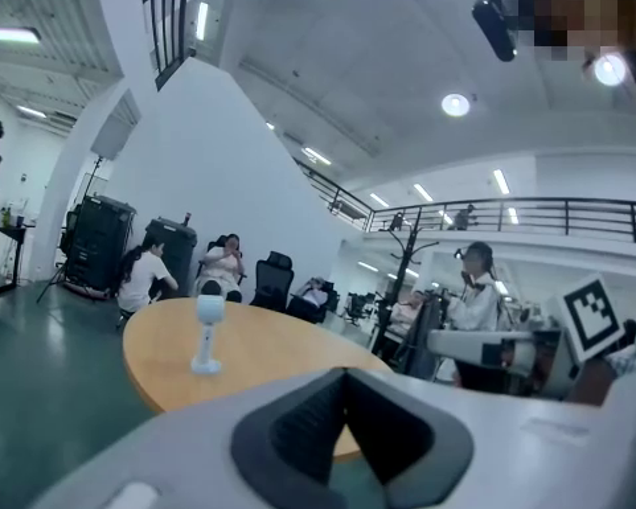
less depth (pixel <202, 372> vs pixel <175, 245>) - pixel <202, 372>
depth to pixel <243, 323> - 75 cm
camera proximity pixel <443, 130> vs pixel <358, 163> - pixel <443, 130>
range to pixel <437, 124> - 374 cm
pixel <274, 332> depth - 77 cm
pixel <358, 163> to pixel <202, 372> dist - 659 cm
